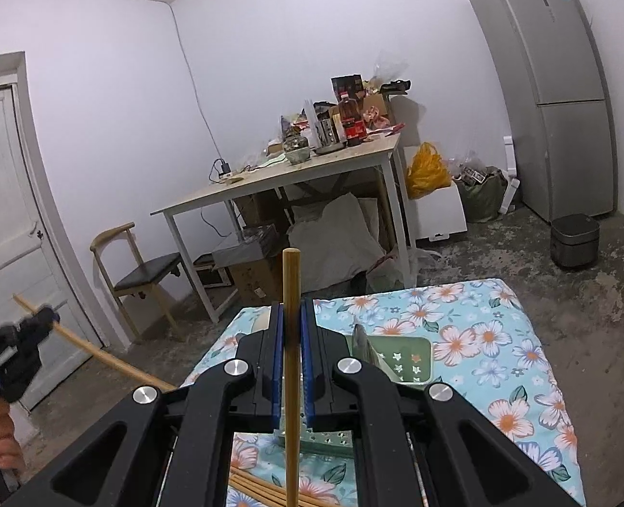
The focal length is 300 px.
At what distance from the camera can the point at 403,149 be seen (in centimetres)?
210.4

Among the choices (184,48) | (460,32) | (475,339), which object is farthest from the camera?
(184,48)

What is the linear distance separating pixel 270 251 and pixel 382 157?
0.839 m

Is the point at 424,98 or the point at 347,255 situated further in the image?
the point at 424,98

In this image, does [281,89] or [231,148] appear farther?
[231,148]

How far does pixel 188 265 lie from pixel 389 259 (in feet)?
3.425

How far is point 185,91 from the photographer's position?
225.4 centimetres

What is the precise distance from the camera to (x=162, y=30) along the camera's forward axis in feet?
6.389

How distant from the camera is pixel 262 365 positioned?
8.6cm

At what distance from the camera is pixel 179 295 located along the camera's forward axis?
2070mm

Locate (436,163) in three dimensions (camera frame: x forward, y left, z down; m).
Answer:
(1.779, -0.833, -0.579)

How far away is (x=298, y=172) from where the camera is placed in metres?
1.067

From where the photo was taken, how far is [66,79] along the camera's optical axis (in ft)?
3.846

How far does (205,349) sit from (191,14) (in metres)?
2.966

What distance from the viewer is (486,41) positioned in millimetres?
1469

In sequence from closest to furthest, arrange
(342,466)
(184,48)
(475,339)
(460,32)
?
1. (342,466)
2. (475,339)
3. (460,32)
4. (184,48)

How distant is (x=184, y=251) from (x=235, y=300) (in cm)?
51.2

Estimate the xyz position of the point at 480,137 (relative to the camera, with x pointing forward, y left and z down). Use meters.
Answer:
(1.839, -1.279, -0.837)

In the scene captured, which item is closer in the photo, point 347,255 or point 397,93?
point 347,255

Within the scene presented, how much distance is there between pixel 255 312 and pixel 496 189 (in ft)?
6.034

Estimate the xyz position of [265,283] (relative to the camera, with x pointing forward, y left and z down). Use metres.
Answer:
(1.574, 0.248, 0.164)

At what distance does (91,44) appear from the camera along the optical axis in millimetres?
1297

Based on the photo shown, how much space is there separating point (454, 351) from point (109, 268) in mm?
1856
